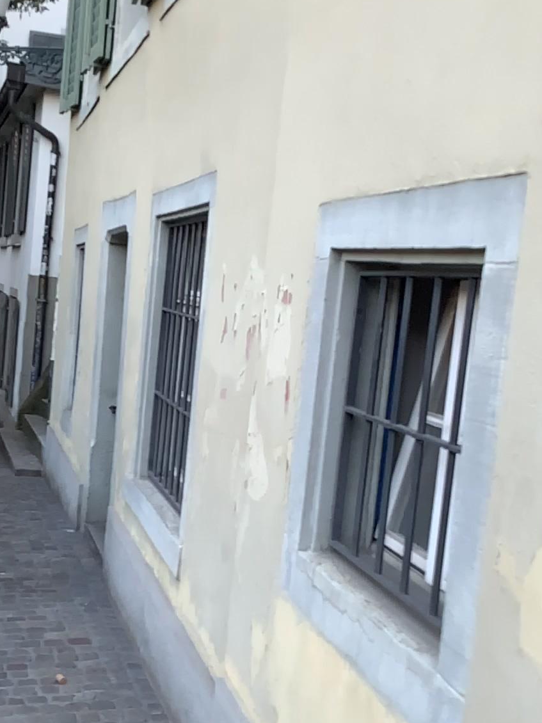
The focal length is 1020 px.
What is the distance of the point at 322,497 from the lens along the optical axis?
2.60 meters

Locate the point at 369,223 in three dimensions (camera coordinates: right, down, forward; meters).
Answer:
(0.23, -0.32, 2.38)

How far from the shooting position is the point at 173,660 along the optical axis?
12.7 ft

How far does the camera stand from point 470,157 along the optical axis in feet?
6.18

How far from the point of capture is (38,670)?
4.29m

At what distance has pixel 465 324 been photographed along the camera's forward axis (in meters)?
2.01

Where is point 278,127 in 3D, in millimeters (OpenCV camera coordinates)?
(23, -710, 3112)

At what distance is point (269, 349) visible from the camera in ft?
10.3

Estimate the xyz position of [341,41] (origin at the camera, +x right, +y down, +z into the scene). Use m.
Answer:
(0.18, -0.82, 2.63)

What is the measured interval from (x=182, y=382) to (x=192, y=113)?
118 centimetres

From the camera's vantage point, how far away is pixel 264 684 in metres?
2.84

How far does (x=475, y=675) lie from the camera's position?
1712 mm

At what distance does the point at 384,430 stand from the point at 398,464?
0.18 metres

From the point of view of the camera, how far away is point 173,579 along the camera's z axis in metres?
4.20
